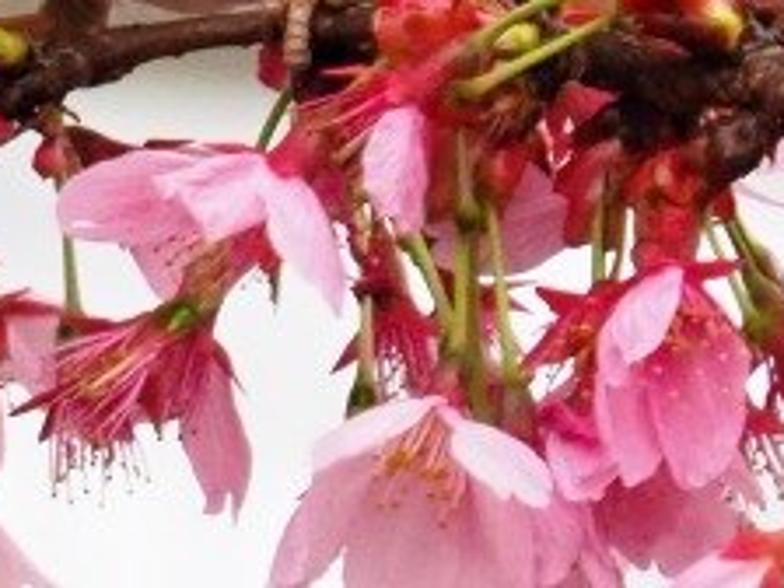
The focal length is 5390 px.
Please report the distance between the lens and the pink flower seen at (x=204, y=208).
A. 507 mm B. 305 mm
-> A
If you measured the pink flower seen at (x=204, y=208) with a tape, what would you get along its longest side?
A. 26 mm B. 45 mm
-> A
